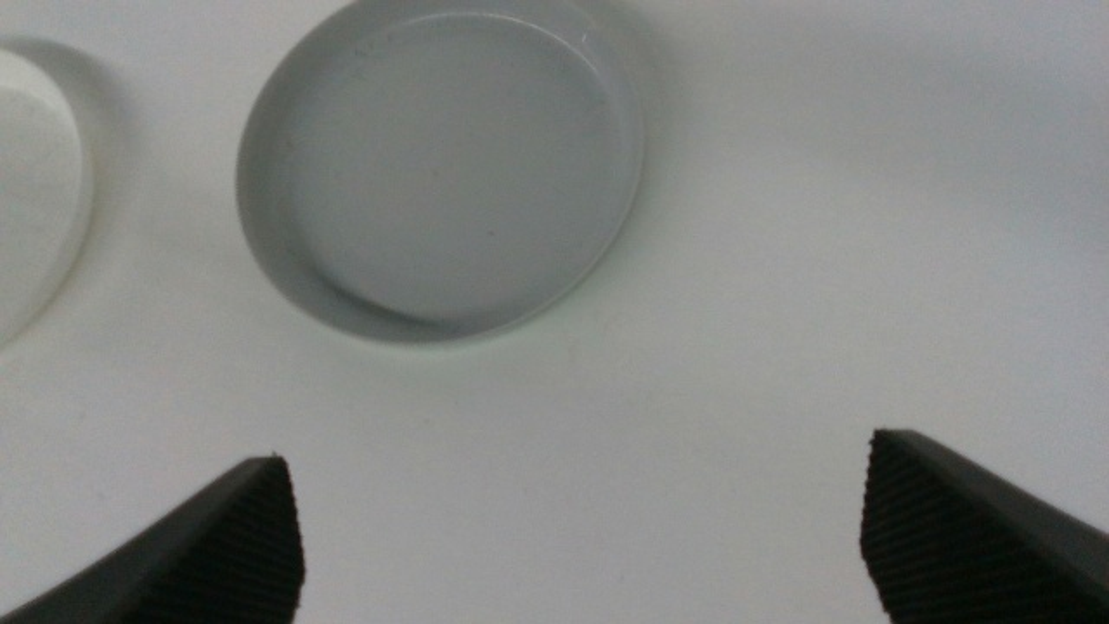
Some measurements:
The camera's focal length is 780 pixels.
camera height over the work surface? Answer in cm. Around 32.4 cm.
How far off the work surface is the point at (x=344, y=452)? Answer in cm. Around 0.0 cm.
